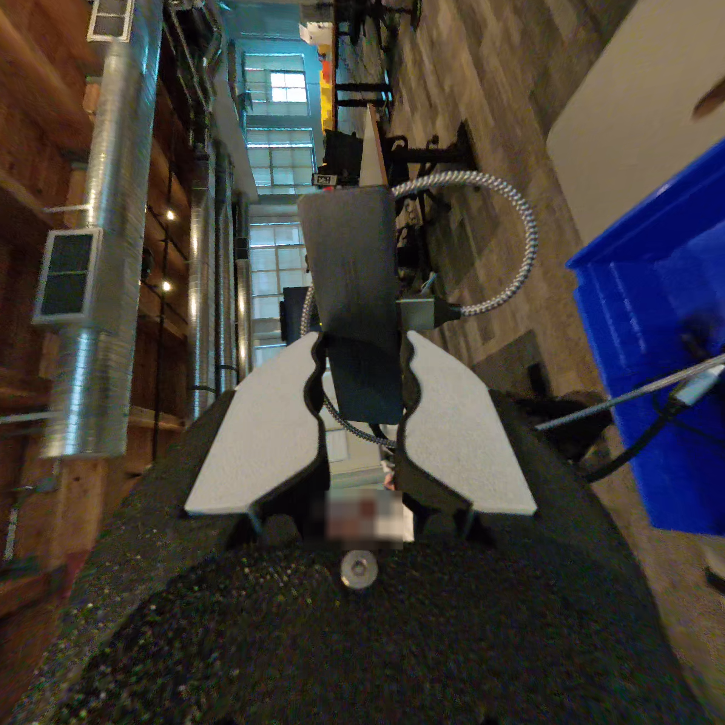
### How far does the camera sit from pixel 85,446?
Looks like 1855 mm.

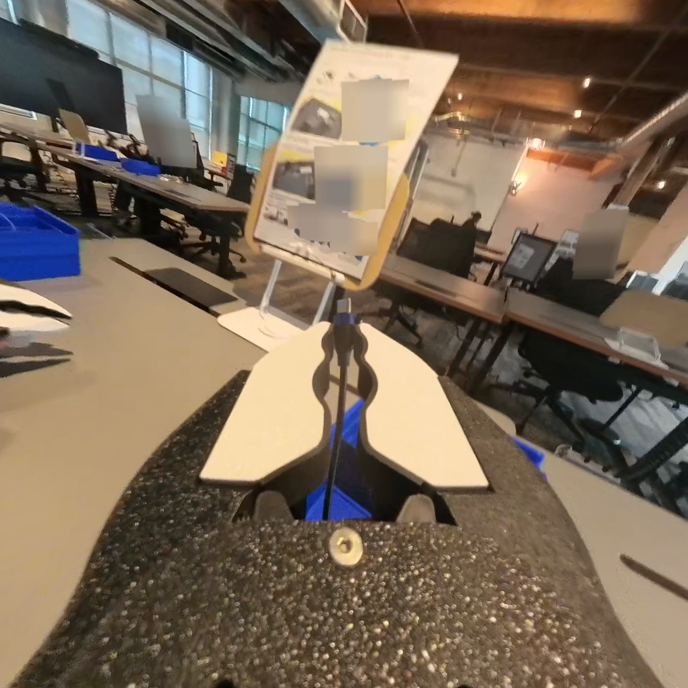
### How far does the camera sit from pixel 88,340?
Looks like 477 mm.

